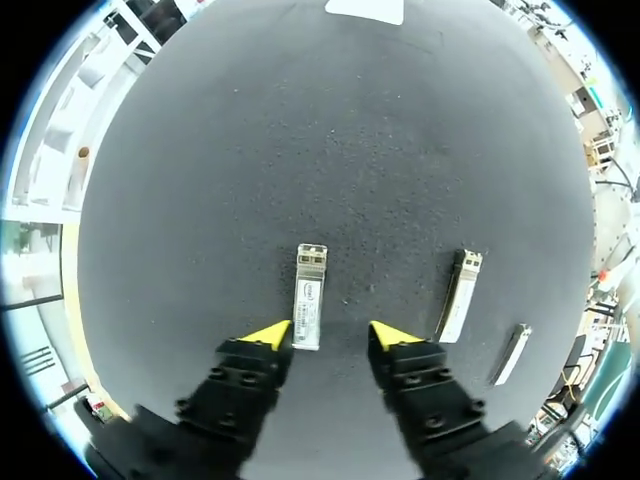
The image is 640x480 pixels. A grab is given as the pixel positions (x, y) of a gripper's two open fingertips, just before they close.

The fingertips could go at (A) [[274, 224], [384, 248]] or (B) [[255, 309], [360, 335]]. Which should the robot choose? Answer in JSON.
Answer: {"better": "B", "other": "slips"}

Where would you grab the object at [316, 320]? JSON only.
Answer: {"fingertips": [[278, 278], [340, 312]]}

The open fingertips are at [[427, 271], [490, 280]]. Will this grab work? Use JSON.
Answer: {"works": true}

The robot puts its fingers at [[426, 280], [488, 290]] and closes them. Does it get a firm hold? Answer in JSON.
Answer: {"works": true}

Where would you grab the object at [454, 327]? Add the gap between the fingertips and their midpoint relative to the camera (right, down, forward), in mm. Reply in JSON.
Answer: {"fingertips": [[430, 287], [480, 304]], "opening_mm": 43, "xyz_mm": [76, 31, 106]}

